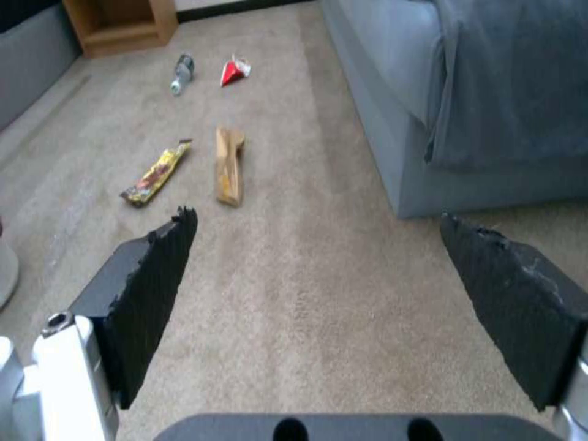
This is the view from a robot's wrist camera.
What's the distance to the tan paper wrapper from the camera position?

~67.4cm

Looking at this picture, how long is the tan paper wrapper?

~17.5cm

